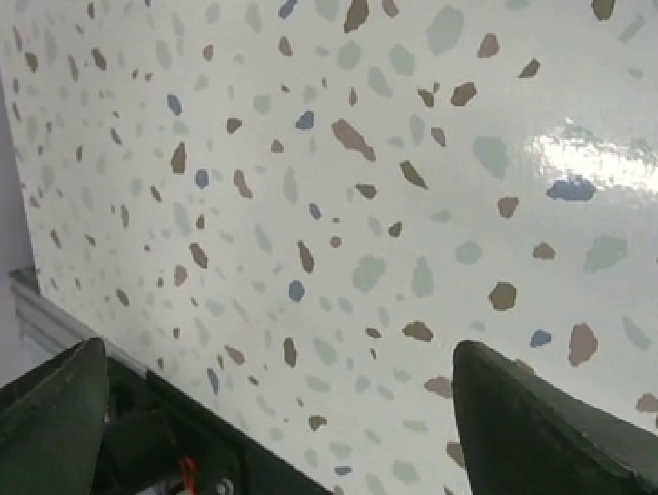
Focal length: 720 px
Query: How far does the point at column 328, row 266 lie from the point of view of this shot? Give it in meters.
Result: About 0.402m
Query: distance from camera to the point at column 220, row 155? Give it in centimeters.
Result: About 44.0cm
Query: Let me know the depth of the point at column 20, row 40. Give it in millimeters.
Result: About 588mm
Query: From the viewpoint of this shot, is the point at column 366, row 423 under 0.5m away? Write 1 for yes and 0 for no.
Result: 1
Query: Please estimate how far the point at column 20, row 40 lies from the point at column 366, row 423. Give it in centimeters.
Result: About 42.9cm
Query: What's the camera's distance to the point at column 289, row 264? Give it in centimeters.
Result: About 42.4cm
